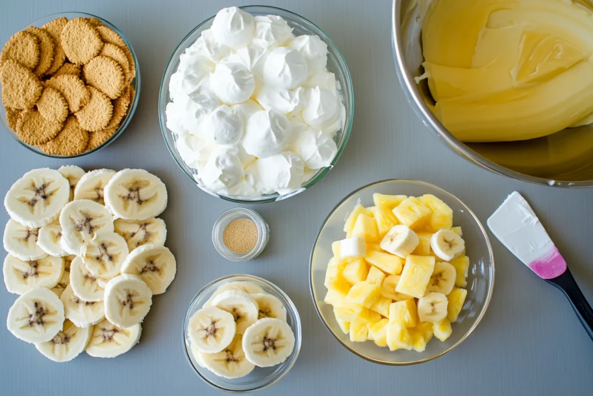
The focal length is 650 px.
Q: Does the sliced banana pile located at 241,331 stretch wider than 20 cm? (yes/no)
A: no
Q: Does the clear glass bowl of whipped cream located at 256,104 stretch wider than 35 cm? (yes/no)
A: no
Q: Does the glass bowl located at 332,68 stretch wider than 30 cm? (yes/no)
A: no
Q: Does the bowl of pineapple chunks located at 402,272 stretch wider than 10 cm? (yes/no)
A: yes
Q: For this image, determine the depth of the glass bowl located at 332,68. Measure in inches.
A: ~27.2 in
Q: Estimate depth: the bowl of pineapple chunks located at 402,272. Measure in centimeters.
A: ~64.5 cm
